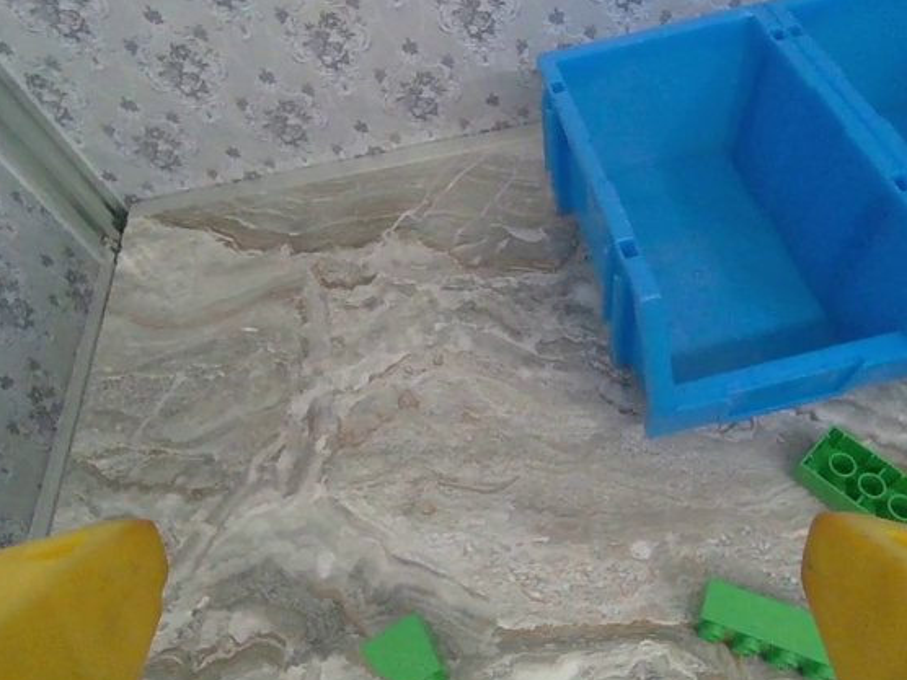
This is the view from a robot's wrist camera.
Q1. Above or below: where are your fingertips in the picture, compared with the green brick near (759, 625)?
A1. above

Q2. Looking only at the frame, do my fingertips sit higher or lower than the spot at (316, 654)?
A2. higher

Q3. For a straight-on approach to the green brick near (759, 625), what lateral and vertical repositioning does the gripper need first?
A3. 12.9 cm right, then 18.3 cm down

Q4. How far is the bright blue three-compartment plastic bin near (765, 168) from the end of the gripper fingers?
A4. approximately 42.3 cm

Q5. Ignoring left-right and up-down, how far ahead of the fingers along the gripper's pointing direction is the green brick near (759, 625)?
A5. approximately 13.3 cm

